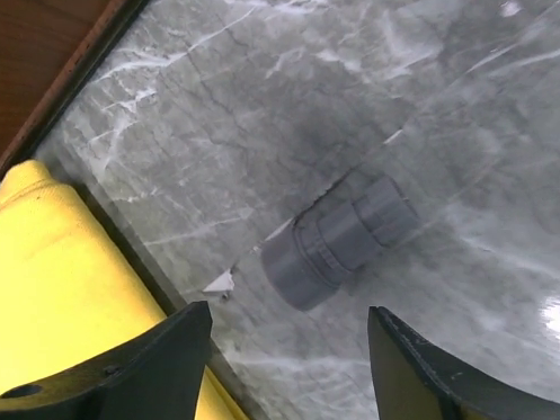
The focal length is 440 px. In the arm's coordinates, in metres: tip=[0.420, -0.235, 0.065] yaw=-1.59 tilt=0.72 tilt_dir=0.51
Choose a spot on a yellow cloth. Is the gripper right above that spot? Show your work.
Yellow cloth: pixel (45, 294)
Where the gripper would land: (339, 275)
Offset right in the image ≈ -0.143 m
Offset up in the image ≈ -0.020 m
Image right, in the arm's axes = (cos(yaw), sin(yaw)) = (cos(-1.59), sin(-1.59)) = (-0.019, -1.000)
Image up, in the arm's axes = (-sin(yaw), cos(yaw)) = (1.000, -0.019)
Move = offset right * image right + offset up * image up = -0.143 * (-0.019, -1.000) + (-0.020) * (1.000, -0.019) = (-0.017, 0.143) m
New position = tip + move = (0.420, -0.235) + (-0.017, 0.143) = (0.403, -0.092) m
Length of the move = sqrt((-0.017)^2 + 0.143^2) = 0.144 m
Lined up (within 0.02 m)? 0.144 >= 0.02, so no
